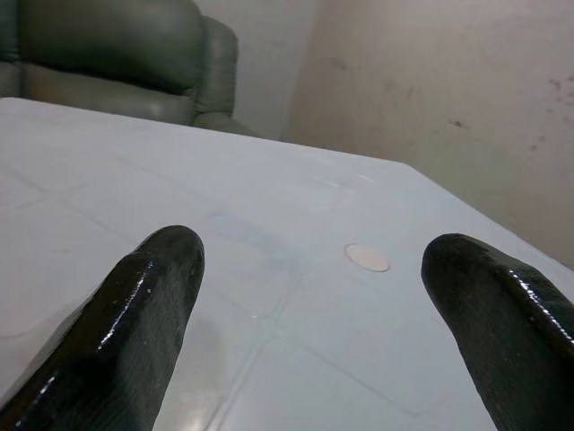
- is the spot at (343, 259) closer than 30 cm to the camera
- No.
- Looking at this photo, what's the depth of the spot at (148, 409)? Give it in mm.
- Around 71 mm.
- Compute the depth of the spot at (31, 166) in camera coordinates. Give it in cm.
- Around 35.4 cm.
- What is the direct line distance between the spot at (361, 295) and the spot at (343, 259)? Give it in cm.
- Around 5.6 cm.
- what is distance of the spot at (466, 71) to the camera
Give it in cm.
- Around 97.1 cm.
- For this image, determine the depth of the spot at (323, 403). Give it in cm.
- Around 20.4 cm.
